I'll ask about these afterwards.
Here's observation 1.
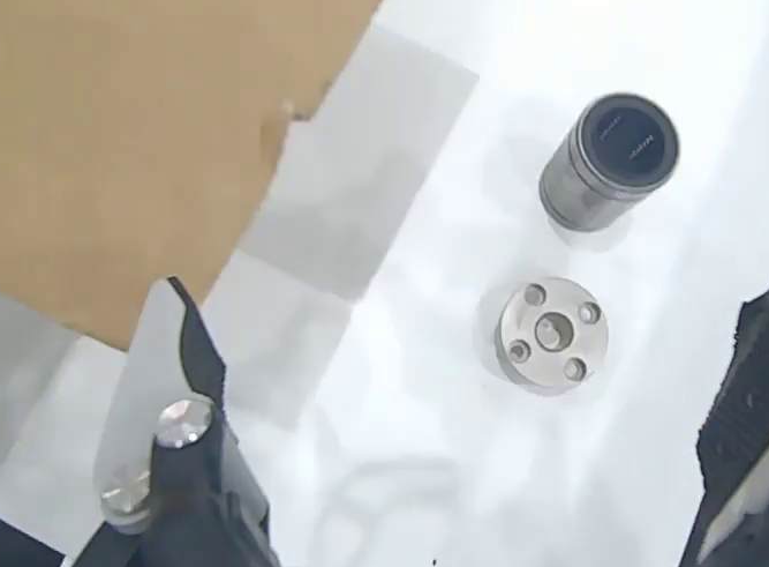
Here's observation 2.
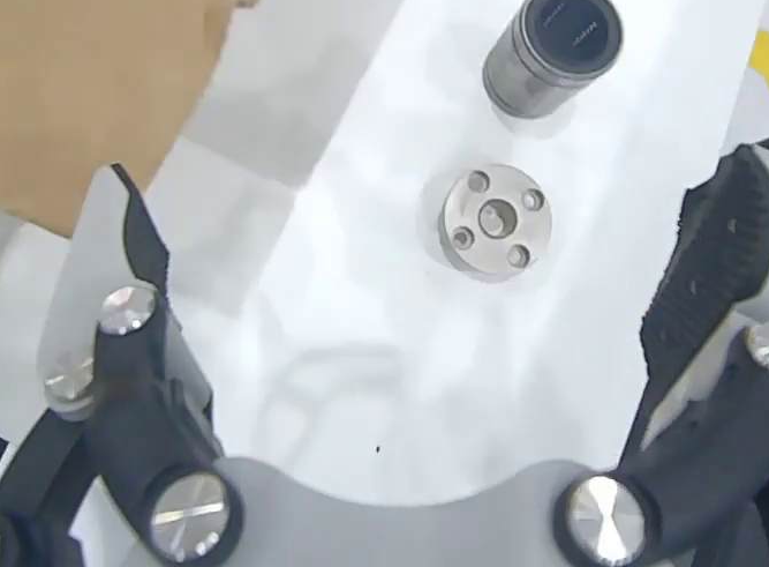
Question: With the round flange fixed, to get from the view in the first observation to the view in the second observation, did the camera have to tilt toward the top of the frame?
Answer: No.

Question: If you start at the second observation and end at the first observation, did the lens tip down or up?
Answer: Up.

